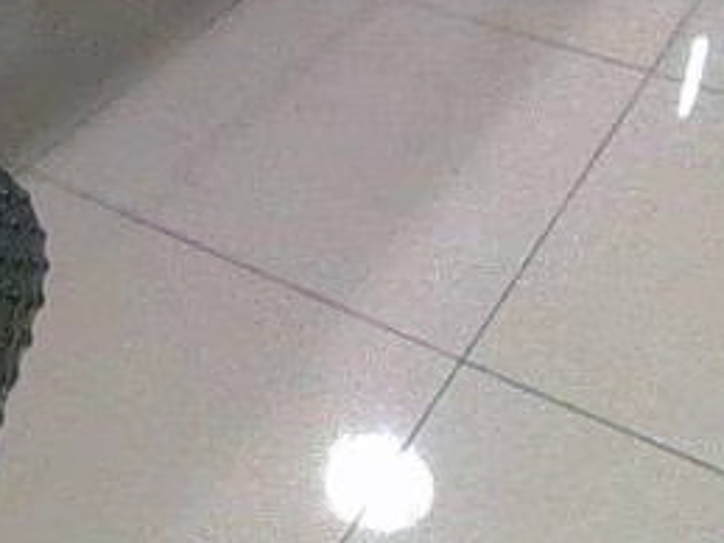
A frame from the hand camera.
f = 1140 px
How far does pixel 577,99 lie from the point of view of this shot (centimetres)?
132.8 centimeters.

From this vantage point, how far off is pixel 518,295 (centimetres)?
110.5 centimeters.

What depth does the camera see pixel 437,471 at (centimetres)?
96.5 centimeters.

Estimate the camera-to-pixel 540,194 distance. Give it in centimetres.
120.8 centimeters.

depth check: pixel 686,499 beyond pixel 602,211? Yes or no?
No.

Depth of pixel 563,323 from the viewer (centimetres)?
108.0 centimeters.

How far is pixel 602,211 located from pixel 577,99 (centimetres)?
19.7 centimeters.

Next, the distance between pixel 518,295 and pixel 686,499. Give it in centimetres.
24.7 centimeters.

